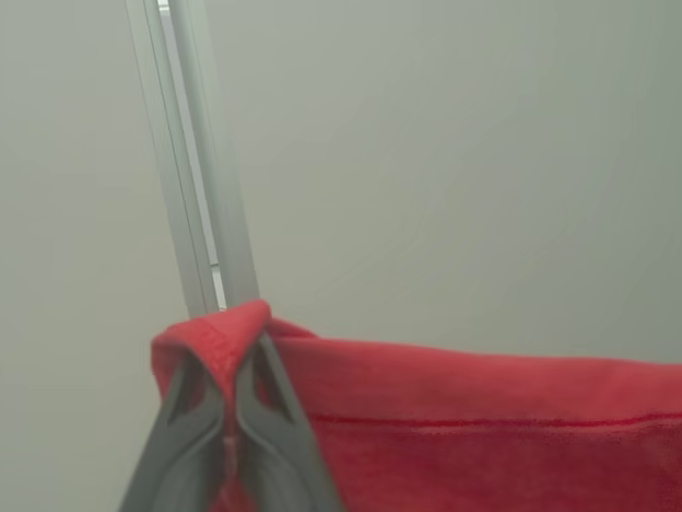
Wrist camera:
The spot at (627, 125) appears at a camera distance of 27.5 in.
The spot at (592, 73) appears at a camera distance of 27.8 in.
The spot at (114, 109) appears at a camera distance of 19.5 in.
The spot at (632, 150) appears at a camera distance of 27.4 in.
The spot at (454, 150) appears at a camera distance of 25.9 in.
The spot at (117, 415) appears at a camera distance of 19.0 in.
